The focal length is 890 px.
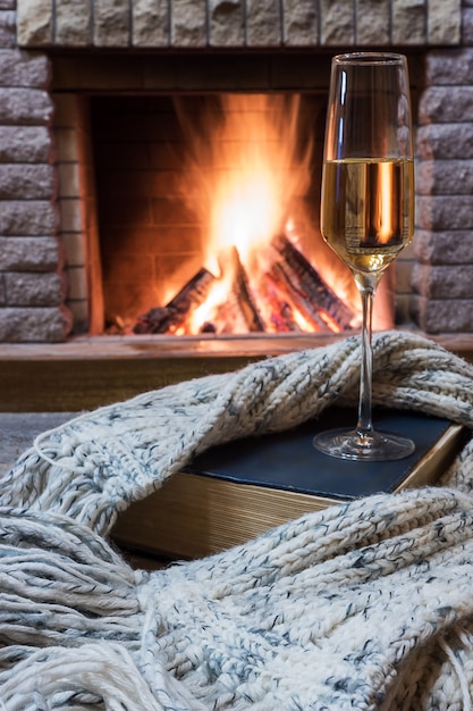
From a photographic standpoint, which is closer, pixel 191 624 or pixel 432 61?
pixel 191 624

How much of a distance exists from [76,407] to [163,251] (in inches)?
25.4

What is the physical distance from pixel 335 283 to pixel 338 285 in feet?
0.04

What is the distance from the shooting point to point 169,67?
83.0 inches

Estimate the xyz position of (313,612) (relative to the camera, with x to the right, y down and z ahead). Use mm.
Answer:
(46, 152, 528)

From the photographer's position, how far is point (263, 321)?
2.33 m

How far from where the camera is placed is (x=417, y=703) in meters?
0.49

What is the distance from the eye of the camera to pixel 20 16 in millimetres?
1985

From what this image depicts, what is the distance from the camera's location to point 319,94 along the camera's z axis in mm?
2322

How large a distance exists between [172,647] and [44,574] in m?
0.10

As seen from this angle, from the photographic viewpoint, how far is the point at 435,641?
1.66ft

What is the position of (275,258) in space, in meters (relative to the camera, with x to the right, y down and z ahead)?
(0.10, -0.26, 2.39)

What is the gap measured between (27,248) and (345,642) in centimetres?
176

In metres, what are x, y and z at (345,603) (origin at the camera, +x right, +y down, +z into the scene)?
(0.06, 0.15, 0.53)

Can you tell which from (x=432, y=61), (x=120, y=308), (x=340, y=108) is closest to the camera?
(x=340, y=108)

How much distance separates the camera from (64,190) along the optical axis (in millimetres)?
2170

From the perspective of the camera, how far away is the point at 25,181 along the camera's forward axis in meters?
2.08

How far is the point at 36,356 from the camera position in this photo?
6.68 feet

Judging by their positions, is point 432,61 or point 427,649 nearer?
point 427,649

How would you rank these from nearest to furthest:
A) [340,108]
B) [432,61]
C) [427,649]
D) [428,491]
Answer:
[427,649], [428,491], [340,108], [432,61]

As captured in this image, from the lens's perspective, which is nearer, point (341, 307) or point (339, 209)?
point (339, 209)

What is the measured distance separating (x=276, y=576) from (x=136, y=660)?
11 centimetres

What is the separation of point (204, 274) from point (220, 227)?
149 millimetres
